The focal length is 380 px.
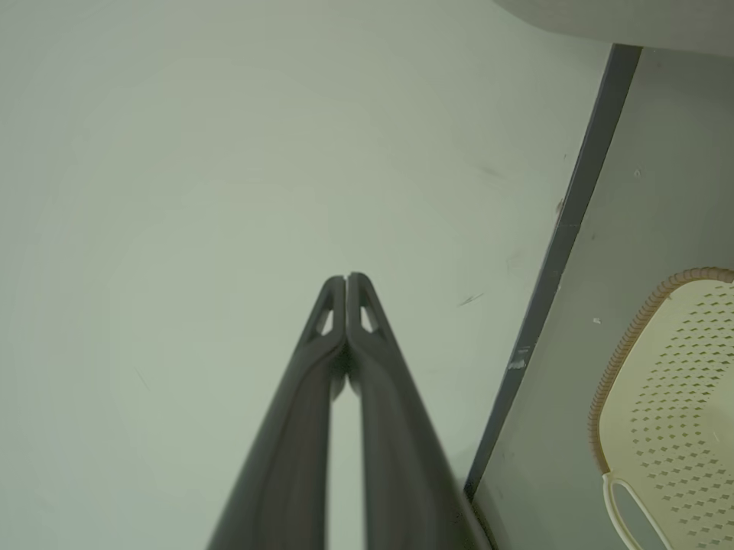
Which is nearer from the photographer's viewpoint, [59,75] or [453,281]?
[59,75]

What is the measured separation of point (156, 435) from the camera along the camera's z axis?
564 millimetres

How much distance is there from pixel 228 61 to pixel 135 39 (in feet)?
0.34

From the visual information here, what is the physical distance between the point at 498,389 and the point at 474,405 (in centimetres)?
5.3

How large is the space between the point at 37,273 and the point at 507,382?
0.77 metres

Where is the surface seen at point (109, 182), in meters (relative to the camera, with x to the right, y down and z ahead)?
(-0.315, -0.115, 0.441)

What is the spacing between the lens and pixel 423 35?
49.1 cm

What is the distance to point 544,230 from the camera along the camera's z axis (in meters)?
0.63

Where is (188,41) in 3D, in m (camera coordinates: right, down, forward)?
(-0.202, -0.266, 0.426)

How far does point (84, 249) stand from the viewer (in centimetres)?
45.3

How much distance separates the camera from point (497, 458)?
78.3 cm

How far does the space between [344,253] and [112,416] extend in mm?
443

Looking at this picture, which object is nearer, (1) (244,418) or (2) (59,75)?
(2) (59,75)

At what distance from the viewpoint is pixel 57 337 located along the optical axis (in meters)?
0.47

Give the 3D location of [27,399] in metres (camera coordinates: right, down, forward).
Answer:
(-0.502, 0.182, 0.489)

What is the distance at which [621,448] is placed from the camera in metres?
0.38

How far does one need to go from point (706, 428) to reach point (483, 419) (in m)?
0.40

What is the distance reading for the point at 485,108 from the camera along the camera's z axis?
1.782 feet

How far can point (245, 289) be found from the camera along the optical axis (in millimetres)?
531

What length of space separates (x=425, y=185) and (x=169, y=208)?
34.8cm
